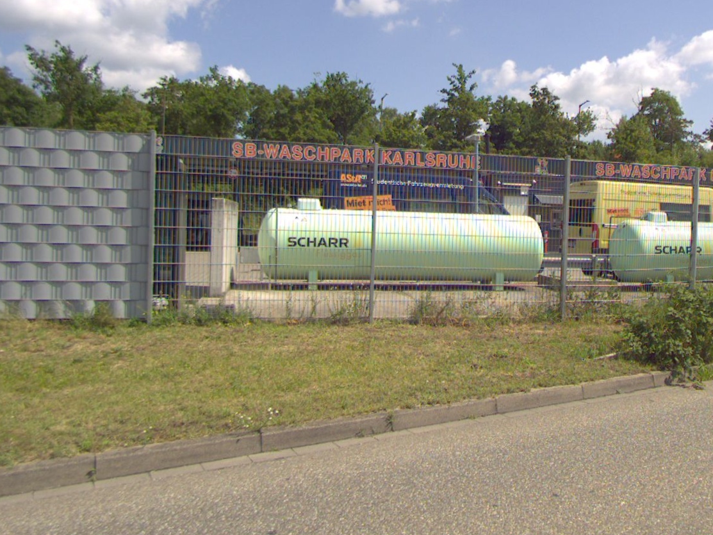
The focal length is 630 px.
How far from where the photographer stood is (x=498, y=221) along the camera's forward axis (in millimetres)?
11609

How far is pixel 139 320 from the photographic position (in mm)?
7374

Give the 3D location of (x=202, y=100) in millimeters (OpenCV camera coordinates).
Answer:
(-13331, -14180, 56869)

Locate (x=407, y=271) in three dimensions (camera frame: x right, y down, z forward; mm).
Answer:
(955, 76, 11652)

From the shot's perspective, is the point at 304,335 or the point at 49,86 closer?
the point at 304,335

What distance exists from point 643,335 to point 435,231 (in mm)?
5289

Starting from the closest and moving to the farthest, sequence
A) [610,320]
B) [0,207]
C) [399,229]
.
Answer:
[0,207] < [610,320] < [399,229]

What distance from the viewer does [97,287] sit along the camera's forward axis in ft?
24.4

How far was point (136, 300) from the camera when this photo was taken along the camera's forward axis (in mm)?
7496

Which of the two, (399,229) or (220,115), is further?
(220,115)

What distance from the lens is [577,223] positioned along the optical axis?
15.4m

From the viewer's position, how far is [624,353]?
660 centimetres

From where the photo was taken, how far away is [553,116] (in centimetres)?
5145

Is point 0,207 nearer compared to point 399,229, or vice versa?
point 0,207

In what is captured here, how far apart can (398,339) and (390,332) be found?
0.79 ft

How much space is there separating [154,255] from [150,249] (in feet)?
0.45

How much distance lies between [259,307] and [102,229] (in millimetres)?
1951

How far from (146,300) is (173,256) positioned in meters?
0.60

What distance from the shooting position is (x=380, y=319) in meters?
7.62

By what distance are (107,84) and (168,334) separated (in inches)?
2605

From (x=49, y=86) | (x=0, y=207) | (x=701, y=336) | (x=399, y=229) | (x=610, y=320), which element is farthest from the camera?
(x=49, y=86)

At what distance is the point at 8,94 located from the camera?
7809 centimetres

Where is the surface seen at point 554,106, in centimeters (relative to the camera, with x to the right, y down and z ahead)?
(1737, -1350, 5306)
